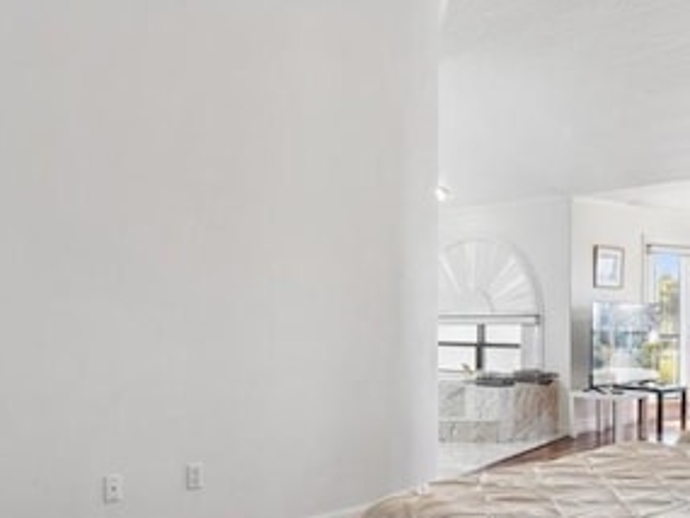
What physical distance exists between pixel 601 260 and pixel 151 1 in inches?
255

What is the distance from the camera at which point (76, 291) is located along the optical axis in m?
3.12

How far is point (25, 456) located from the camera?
9.62 feet

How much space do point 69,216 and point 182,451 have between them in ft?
3.67

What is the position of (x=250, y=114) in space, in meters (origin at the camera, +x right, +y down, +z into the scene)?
(-0.44, -0.67, 3.76)

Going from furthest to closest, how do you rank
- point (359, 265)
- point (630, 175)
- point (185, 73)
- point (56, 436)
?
point (630, 175) > point (359, 265) > point (185, 73) > point (56, 436)

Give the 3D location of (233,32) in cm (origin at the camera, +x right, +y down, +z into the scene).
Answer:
(-52, -105, 375)

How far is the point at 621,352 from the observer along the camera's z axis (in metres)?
8.71

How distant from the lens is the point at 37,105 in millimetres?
3111

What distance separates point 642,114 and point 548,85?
88cm

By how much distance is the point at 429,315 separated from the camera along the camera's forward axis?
466 cm

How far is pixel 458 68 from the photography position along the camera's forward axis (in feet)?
21.6

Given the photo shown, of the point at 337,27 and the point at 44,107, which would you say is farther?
the point at 337,27

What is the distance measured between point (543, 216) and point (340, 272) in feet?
16.0

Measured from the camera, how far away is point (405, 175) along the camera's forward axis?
4.53m

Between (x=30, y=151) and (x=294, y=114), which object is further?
(x=294, y=114)

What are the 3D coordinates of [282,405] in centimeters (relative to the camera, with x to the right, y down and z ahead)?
(-31, 74, 374)

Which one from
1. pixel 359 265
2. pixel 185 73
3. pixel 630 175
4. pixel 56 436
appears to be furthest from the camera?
pixel 630 175

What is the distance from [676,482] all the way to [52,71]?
2.87 metres

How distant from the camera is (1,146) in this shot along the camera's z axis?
118 inches

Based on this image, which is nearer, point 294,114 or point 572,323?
point 294,114

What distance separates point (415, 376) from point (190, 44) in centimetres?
218

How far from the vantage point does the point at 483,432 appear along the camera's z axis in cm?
730
